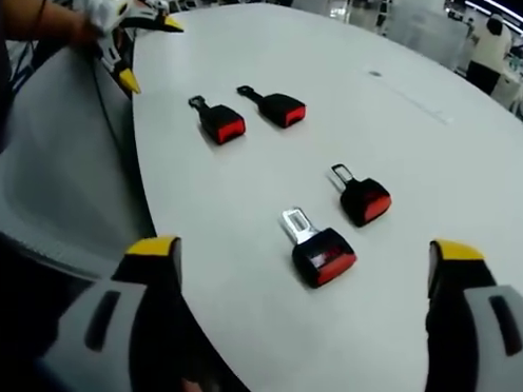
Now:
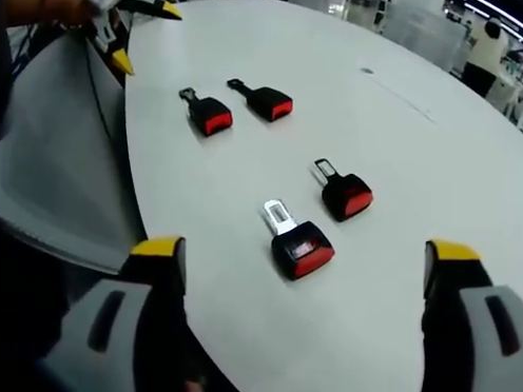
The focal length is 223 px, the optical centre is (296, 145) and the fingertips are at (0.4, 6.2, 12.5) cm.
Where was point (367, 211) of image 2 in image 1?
[386, 215]
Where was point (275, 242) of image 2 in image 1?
[296, 251]
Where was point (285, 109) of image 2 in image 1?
[298, 115]
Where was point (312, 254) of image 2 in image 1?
[335, 261]
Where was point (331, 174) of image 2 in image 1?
[349, 179]
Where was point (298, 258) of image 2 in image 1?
[320, 266]
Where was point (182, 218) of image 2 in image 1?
[195, 227]
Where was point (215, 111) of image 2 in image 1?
[227, 118]
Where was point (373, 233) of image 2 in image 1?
[393, 237]
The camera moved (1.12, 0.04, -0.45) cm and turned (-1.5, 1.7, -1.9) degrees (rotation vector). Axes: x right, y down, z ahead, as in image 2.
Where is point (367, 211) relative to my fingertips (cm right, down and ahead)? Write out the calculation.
Match in image 1: (386, 215)
Lens distortion: too large to triangulate
Estimated depth ~ 25.9 cm
Right of the camera ~ 8.9 cm
Down from the camera ~ 8.2 cm
Offset = (right, down, depth) - fingertips = (8.9, 8.2, 25.9) - (0.4, 6.2, 12.5) = (8.5, 2.0, 13.4) cm
If I closed now, would that point be between the fingertips? no
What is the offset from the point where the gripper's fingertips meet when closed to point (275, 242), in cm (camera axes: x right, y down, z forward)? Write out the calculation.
Match in image 1: (296, 251)
Lens distortion: too large to triangulate
Estimated depth ~ 19.9 cm
Right of the camera ~ -2.0 cm
Down from the camera ~ 9.4 cm
Offset = (right, down, depth) - fingertips = (-2.0, 9.4, 19.9) - (0.4, 6.2, 12.5) = (-2.4, 3.2, 7.4) cm
If I closed now, would that point be between the fingertips? no
